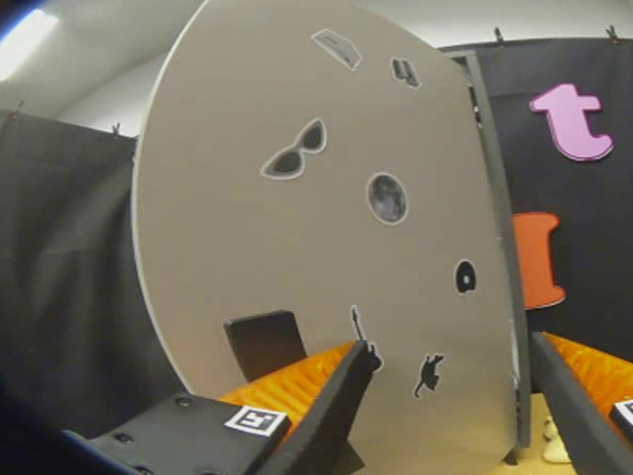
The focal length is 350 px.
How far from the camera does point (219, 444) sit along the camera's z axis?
2.77 inches

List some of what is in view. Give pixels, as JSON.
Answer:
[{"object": "cabinet door", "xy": [318, 253]}]

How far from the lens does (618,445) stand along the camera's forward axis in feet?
0.15

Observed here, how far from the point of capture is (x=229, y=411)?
0.285 feet

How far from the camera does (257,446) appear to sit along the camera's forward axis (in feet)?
0.23

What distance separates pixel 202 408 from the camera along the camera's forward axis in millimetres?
88

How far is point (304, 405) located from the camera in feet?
0.33
